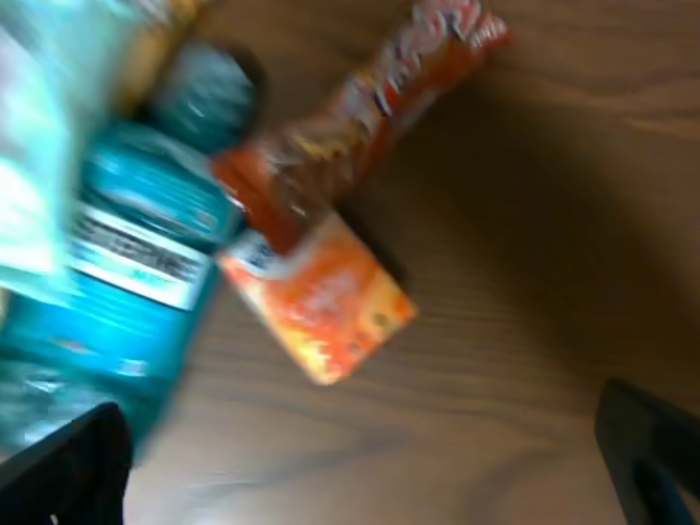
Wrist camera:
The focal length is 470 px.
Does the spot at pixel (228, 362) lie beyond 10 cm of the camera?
yep
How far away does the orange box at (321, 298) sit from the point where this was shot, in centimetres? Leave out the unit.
20.3
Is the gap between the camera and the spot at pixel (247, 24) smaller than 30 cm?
yep
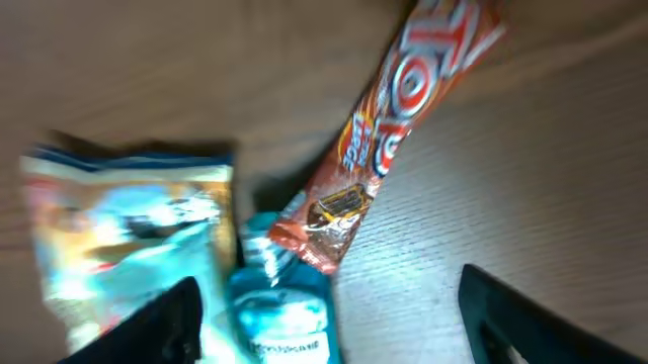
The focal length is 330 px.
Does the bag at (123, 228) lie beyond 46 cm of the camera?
nope
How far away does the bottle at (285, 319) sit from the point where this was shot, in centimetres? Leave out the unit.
20.9
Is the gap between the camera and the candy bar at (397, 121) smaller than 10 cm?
nope
